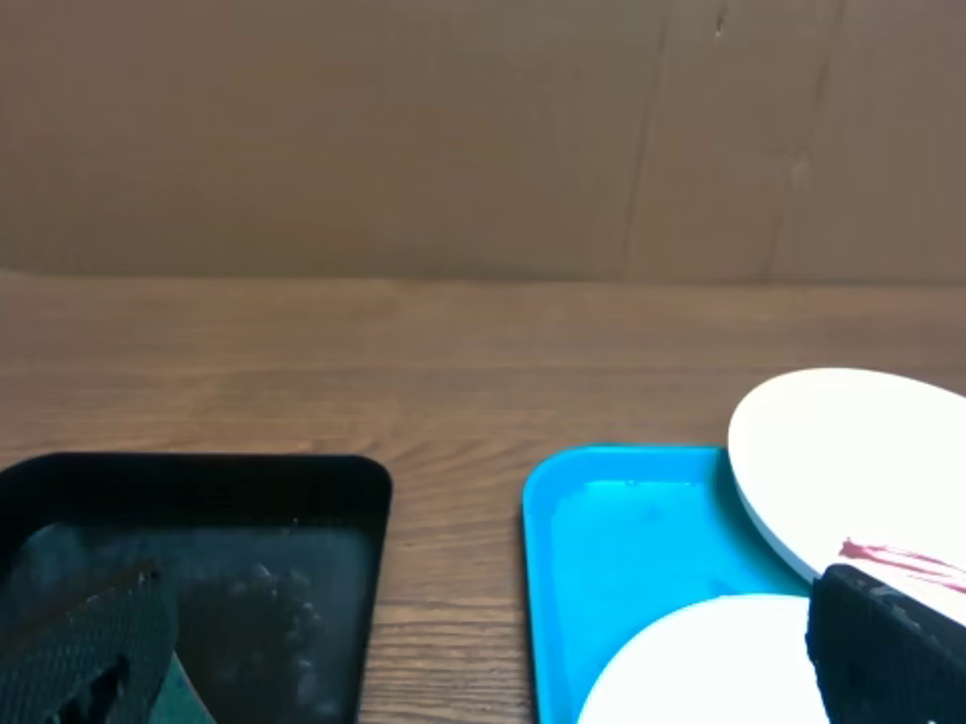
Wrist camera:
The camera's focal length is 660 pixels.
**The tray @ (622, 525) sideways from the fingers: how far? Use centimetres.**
6.8 centimetres to the right

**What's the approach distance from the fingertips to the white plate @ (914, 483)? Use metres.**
0.231 metres

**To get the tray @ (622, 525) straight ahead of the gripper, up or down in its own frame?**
Down

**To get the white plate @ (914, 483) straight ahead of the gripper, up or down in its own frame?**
Down

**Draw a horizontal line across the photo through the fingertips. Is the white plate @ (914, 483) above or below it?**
Above

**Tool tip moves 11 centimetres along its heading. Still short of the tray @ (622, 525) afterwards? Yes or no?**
Yes

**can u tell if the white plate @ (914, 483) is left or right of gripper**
Right

